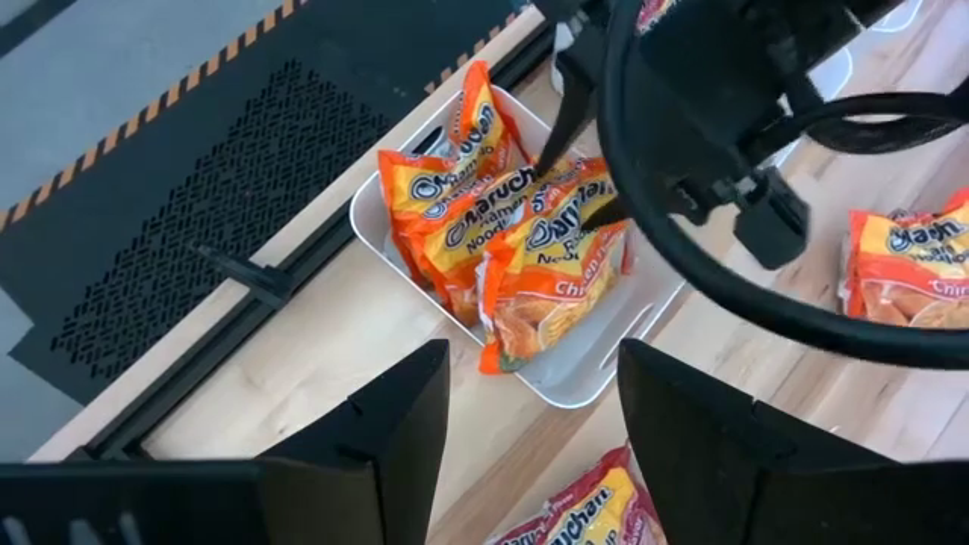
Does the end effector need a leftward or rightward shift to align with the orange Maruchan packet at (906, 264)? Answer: right
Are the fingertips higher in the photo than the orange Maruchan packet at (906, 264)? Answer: no
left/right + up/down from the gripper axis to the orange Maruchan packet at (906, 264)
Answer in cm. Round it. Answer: 31 centimetres to the right, then 6 centimetres down
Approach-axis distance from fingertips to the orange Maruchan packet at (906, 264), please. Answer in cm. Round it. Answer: approx. 26 centimetres
